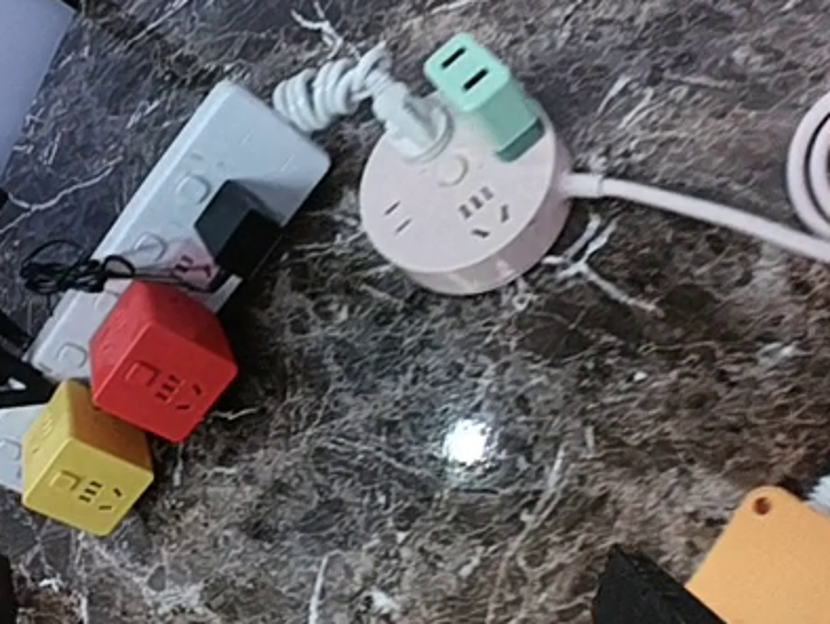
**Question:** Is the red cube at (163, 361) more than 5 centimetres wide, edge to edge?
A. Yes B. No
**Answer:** A

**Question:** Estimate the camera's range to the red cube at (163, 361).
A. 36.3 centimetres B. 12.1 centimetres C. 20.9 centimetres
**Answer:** A

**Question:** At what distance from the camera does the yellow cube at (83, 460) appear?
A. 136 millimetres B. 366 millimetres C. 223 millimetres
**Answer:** B

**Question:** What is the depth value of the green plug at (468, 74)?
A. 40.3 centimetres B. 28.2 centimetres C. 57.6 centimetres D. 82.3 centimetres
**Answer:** B

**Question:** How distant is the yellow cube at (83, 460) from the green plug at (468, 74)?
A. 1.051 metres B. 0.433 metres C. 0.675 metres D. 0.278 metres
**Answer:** D

